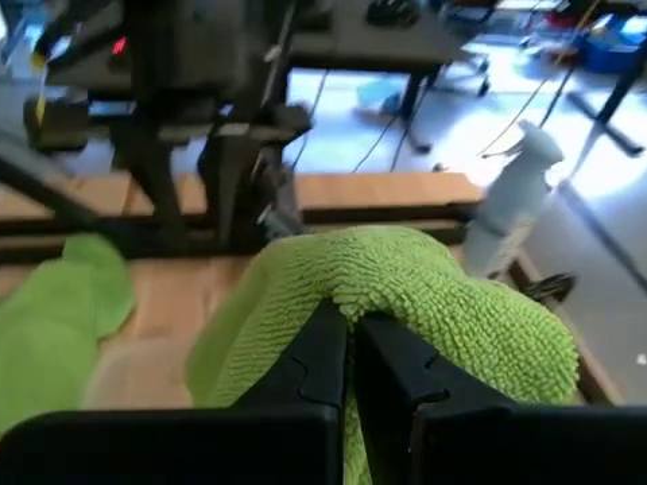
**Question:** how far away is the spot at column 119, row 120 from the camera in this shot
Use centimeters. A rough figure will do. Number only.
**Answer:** 25

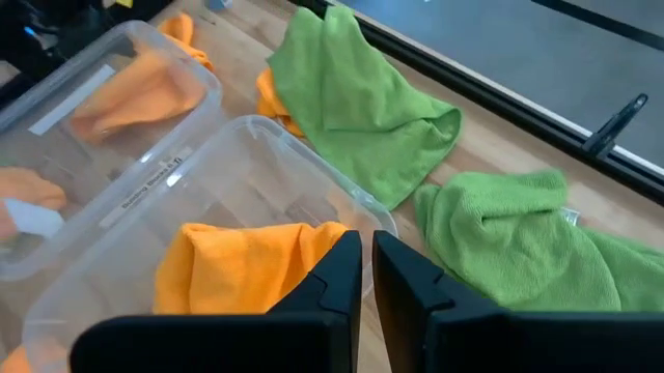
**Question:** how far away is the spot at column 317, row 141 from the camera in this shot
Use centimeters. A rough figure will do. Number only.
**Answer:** 44

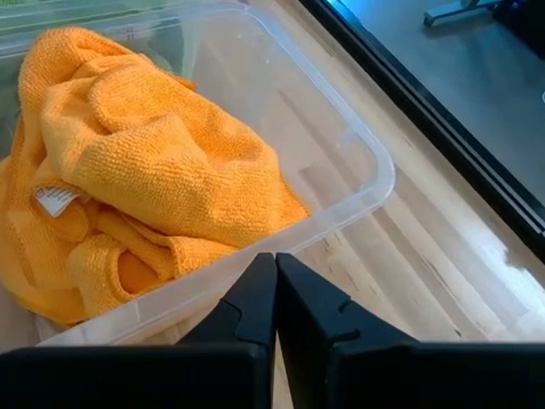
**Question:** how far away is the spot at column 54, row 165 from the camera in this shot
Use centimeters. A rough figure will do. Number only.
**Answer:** 18

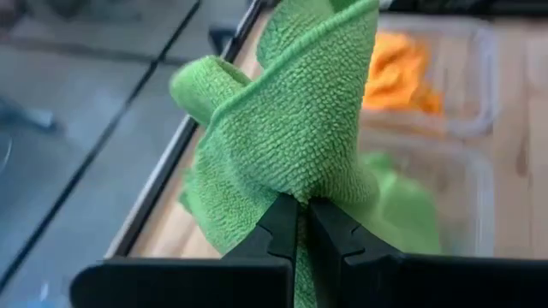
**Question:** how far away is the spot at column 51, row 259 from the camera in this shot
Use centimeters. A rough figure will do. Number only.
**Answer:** 151

